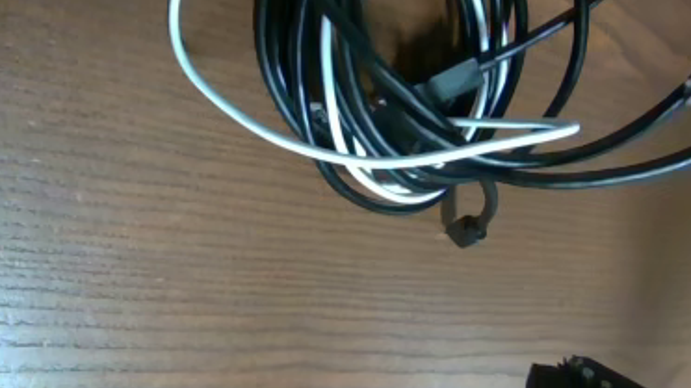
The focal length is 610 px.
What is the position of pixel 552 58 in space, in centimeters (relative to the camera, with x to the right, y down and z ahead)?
(9.4, -6.3, 29.3)

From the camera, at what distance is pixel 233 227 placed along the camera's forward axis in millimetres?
210

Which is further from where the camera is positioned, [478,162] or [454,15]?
[454,15]

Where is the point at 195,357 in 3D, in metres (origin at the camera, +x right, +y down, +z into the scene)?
(-0.055, 0.059, 0.215)

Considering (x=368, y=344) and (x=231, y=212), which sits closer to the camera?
(x=231, y=212)

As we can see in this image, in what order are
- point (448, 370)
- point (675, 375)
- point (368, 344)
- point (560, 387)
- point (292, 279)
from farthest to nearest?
point (675, 375) → point (448, 370) → point (368, 344) → point (292, 279) → point (560, 387)

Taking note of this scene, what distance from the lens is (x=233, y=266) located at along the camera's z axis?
0.703 feet

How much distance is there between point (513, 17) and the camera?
0.244 m

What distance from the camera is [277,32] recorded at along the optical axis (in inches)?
7.34

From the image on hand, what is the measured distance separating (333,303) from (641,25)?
21.9 centimetres

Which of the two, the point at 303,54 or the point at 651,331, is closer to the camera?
the point at 303,54

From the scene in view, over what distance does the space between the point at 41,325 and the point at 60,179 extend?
0.047 m

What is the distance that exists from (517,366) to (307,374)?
149 millimetres

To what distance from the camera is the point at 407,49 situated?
0.774 feet

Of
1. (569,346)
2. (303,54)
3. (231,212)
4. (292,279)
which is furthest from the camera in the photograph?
(569,346)

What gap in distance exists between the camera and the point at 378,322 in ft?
0.888

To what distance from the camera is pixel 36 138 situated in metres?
0.159

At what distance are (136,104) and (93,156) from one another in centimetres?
2.0

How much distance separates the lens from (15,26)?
5.83 inches

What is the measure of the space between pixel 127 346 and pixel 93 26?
10.5cm

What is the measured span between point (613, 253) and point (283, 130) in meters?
0.254

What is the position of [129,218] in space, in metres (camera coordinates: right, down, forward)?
(-0.069, 0.008, 0.184)

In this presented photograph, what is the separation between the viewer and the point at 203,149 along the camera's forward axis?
194mm
